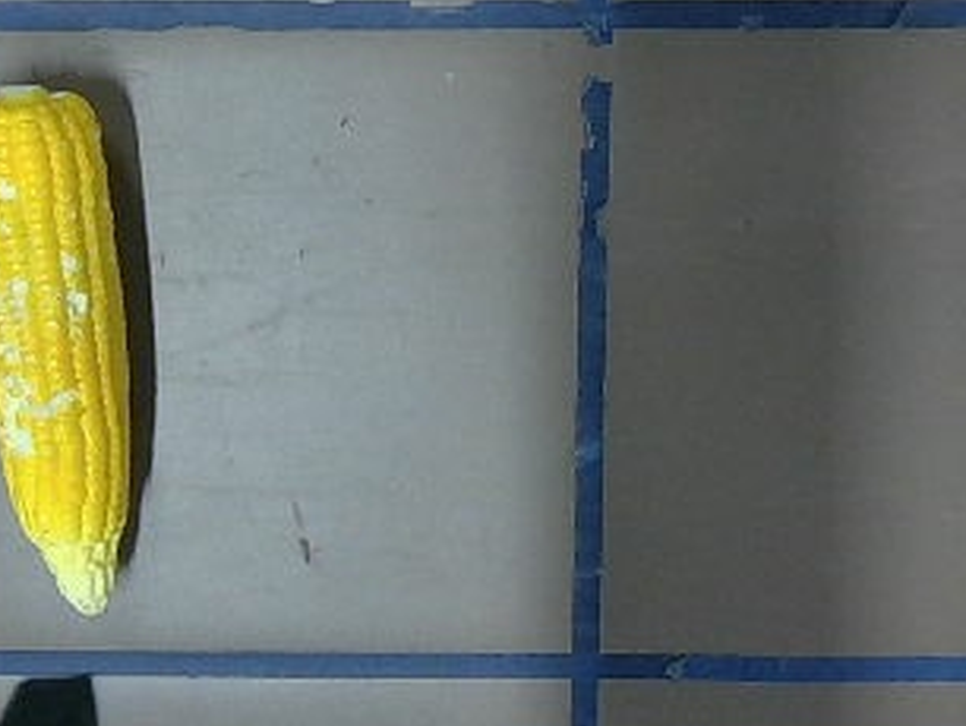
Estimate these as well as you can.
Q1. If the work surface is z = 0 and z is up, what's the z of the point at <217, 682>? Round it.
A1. Its height is 0cm.

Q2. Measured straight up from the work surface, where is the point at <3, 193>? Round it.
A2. Its height is 5cm.

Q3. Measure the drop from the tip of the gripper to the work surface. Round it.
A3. I'd estimate 35cm.

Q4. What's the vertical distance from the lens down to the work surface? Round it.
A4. It's 50cm up.

